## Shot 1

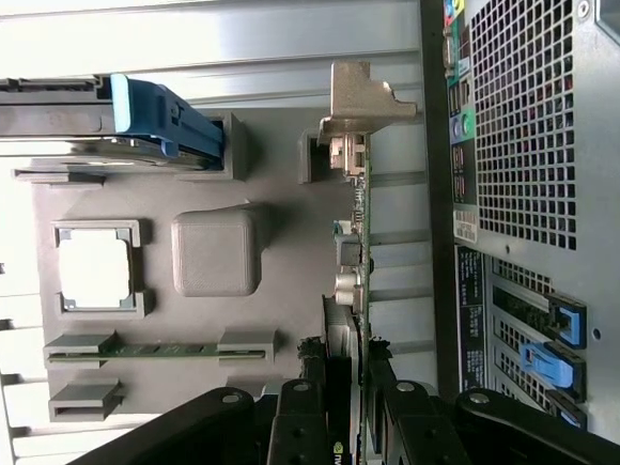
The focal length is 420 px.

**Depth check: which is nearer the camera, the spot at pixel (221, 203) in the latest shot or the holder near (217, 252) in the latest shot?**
The holder near (217, 252) in the latest shot

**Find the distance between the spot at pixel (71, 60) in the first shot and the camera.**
Approx. 0.278 m

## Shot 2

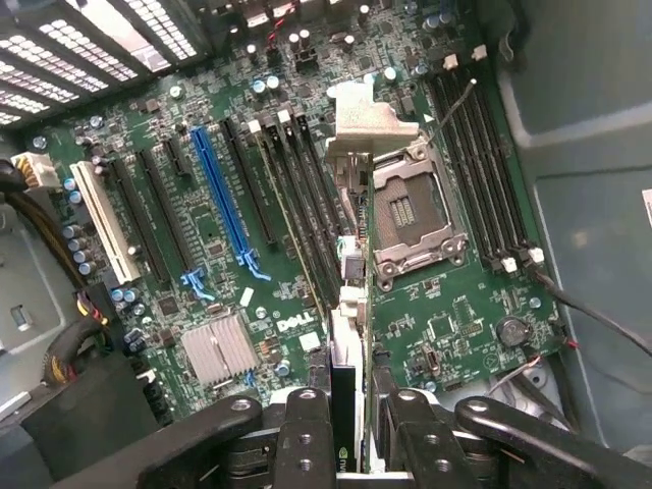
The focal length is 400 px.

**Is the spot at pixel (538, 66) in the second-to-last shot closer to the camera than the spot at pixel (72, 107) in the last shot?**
Yes

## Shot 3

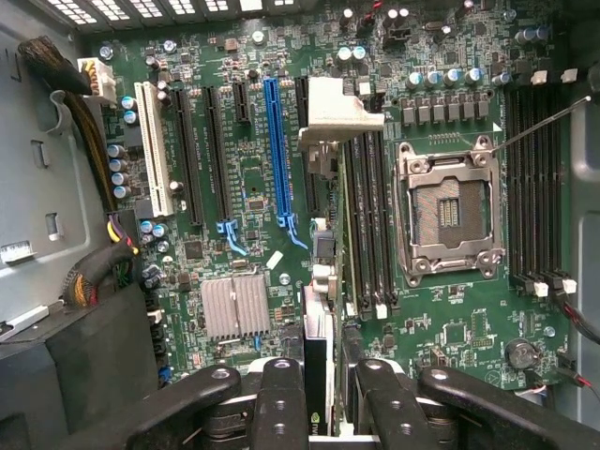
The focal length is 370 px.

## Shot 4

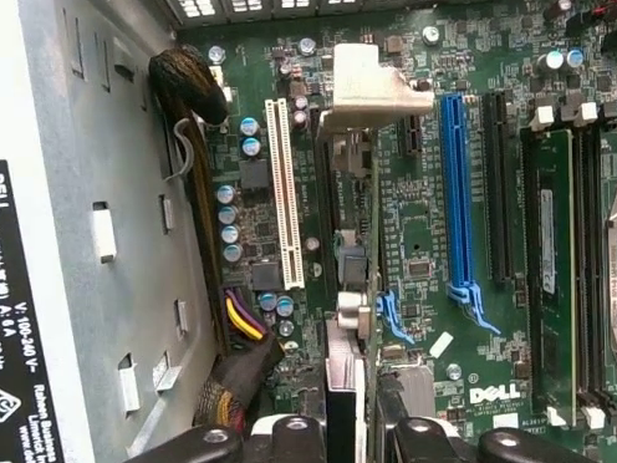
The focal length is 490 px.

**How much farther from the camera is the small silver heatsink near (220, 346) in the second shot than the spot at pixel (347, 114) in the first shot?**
0.163 m

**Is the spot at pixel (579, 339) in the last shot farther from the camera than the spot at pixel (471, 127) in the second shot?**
No

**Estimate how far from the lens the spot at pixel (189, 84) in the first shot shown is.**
Approx. 0.279 m

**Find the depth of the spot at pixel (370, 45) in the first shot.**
Approx. 0.273 m

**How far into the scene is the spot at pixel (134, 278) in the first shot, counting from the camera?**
Approx. 0.276 m

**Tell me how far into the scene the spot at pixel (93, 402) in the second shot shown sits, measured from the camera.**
Approx. 0.224 m

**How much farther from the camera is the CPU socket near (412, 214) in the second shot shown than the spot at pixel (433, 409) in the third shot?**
0.190 m

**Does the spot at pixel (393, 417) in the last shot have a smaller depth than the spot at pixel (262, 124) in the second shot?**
Yes

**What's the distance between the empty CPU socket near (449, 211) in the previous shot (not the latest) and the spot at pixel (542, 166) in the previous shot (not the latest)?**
Approx. 0.073 m

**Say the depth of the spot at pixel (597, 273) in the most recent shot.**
Approx. 0.241 m

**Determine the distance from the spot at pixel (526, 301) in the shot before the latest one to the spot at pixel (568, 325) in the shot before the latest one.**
Approx. 0.041 m

